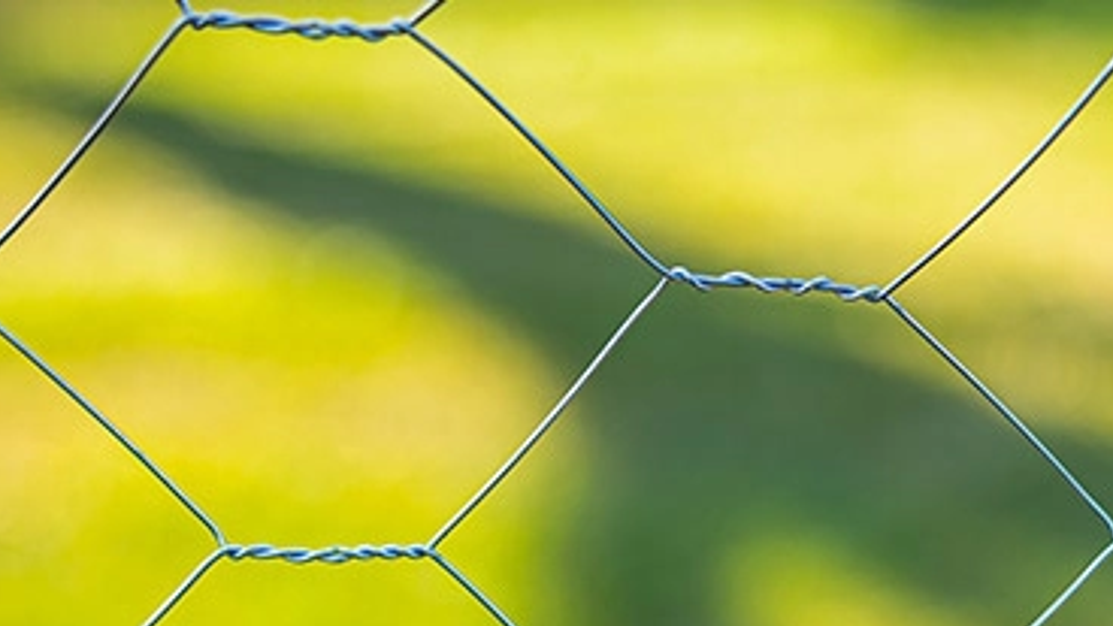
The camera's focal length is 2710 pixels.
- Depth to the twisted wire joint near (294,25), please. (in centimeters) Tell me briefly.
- It's 24.9 cm away.
